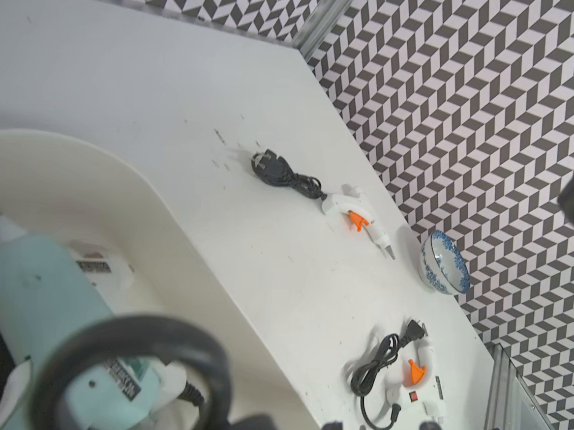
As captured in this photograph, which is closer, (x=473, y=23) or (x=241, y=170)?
(x=241, y=170)

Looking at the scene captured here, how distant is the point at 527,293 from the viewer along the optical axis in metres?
0.57

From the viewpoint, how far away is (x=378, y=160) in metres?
0.70

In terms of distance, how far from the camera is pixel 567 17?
45.4cm

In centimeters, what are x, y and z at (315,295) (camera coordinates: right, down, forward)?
(3.8, 9.3, 39.7)

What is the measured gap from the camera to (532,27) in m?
0.48

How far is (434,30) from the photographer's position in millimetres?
577

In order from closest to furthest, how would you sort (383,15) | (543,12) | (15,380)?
1. (15,380)
2. (543,12)
3. (383,15)

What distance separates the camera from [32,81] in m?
0.34

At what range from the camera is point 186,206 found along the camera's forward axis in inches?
14.06

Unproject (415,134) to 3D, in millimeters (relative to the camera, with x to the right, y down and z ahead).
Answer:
(265, -153, 643)

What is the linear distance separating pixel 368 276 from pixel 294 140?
0.23m

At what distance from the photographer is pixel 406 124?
2.131 ft

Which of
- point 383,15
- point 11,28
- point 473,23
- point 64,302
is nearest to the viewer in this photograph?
point 64,302

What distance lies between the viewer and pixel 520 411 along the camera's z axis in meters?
0.54

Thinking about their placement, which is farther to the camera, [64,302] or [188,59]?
[188,59]

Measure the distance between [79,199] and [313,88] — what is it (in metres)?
0.51

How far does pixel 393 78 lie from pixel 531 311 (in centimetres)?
52.6

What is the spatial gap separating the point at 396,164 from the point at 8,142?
0.61m

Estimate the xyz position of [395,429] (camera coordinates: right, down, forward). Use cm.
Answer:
(13.0, 24.1, 36.4)

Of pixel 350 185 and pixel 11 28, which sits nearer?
pixel 11 28

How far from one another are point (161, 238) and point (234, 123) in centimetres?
25.5

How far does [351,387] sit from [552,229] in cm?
48.0
